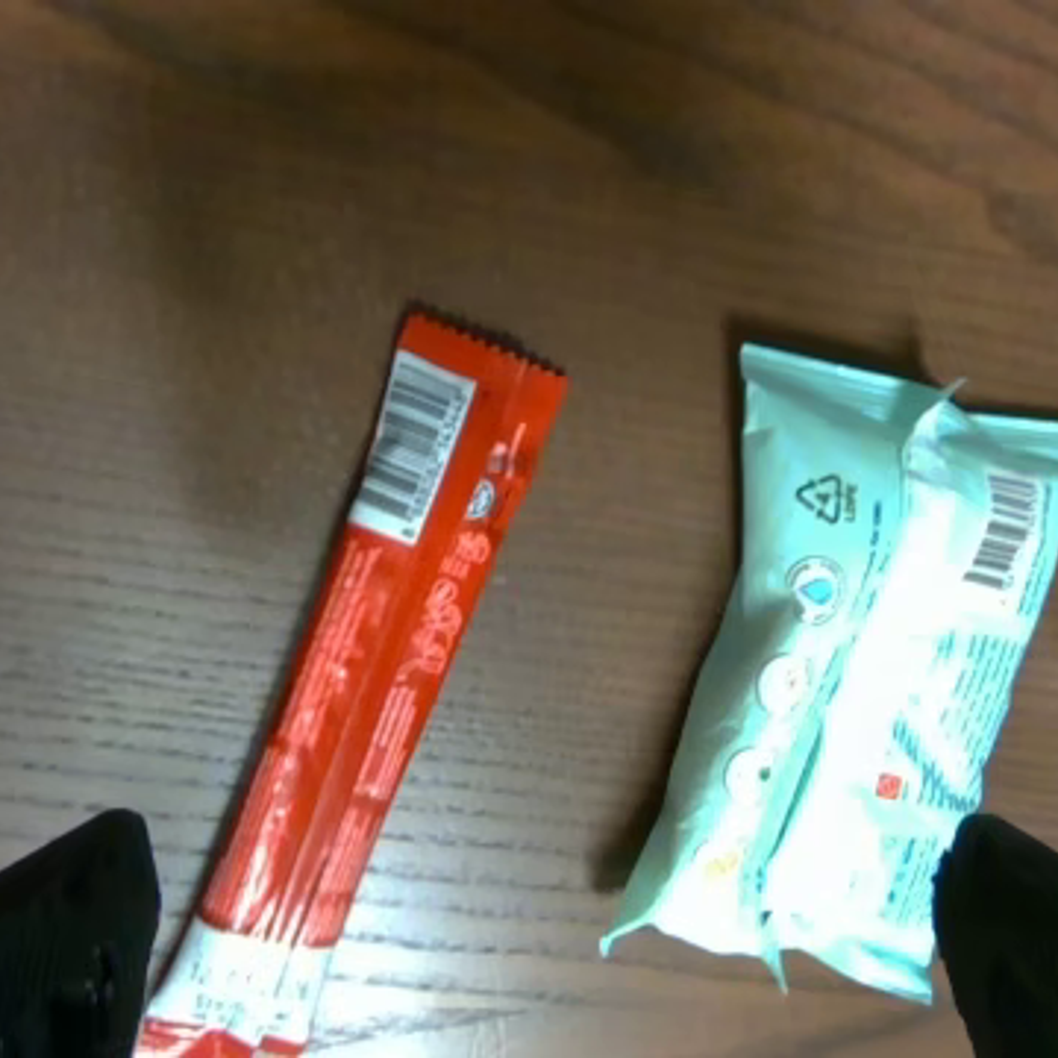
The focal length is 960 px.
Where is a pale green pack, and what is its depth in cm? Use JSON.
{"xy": [906, 509], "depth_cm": 18.2}
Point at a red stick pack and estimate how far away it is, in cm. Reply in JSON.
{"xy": [468, 401], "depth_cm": 17.9}
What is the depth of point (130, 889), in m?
0.09
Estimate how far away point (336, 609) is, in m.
0.18
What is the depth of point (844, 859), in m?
0.20
